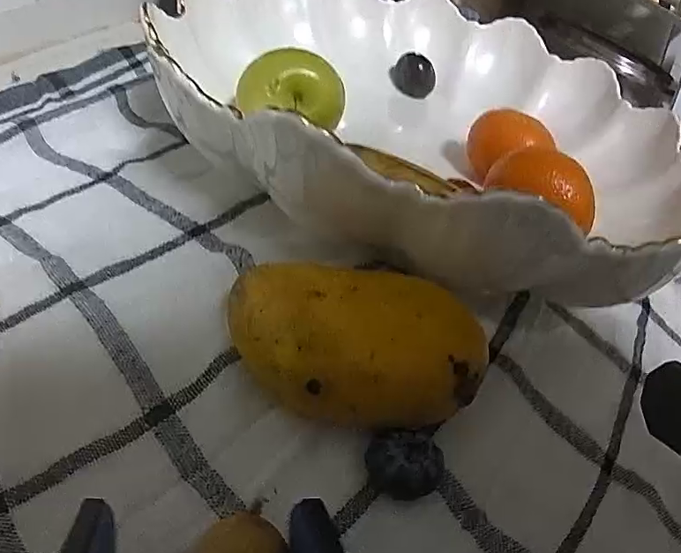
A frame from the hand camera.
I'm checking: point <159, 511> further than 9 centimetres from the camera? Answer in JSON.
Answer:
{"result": true}
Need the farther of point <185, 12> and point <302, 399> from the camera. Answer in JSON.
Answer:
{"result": "point <185, 12>"}
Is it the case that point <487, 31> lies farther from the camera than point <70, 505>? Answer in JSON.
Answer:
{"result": true}
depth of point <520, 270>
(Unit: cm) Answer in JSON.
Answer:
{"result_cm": 15.5}
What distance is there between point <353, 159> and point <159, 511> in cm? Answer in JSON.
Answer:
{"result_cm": 10.3}
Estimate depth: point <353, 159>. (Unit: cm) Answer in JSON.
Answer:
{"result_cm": 13.9}
